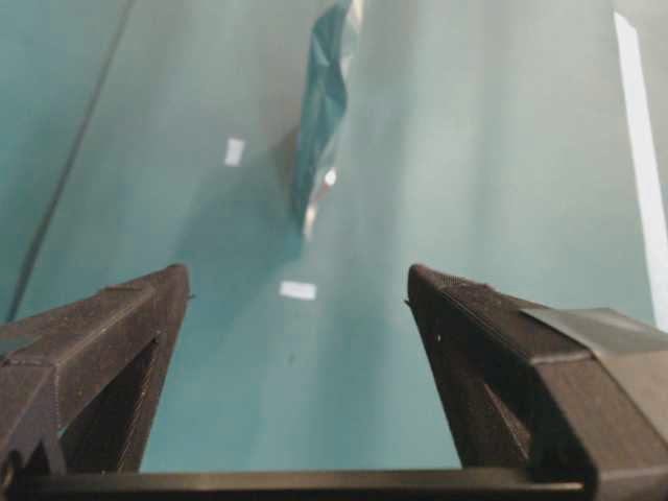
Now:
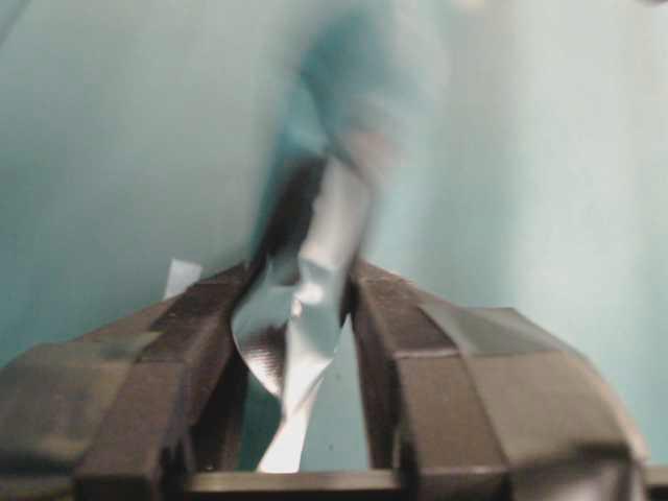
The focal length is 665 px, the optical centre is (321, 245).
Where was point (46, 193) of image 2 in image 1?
[198, 130]
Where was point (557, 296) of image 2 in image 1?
[425, 176]
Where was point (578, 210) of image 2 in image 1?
[441, 139]
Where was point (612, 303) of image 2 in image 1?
[450, 179]
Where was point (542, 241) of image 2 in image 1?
[421, 153]
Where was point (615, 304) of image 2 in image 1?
[452, 180]
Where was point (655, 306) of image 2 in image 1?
[471, 181]
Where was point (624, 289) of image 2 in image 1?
[457, 174]
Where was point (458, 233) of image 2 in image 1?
[381, 149]
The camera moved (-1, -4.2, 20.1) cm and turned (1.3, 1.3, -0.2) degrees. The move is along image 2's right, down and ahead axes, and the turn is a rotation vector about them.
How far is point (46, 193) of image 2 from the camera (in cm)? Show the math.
In image 1: (198, 130)
Lens distortion: small
With the camera's turn undone = (198, 130) rotated by (-1.3, -1.3, 0.2) degrees = (183, 145)
Shift in x = 183 - 46 = 137 px
Pixels from centre = 183 - 321 = -138 px
Depth = (focal length * move right - pixels from centre * move ahead) / shift = (665 * (-1) - (-138) * 20.1) / 137 = (-665 - (-2773.8)) / 137 = 2108.8 / 137 = 15.4 cm
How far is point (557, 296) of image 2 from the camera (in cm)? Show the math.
In image 1: (425, 176)
Lens distortion: small
With the camera's turn undone = (425, 176) rotated by (-1.3, -1.3, 0.2) degrees = (410, 192)
Shift in x = 410 - 557 = -147 px
Pixels from centre = 410 - 321 = 89 px
Depth = (focal length * move right - pixels from centre * move ahead) / shift = (665 * (-1) - 89 * 20.1) / (-147) = (-665 - 1788.9) / (-147) = -2453.9 / (-147) = 16.7 cm
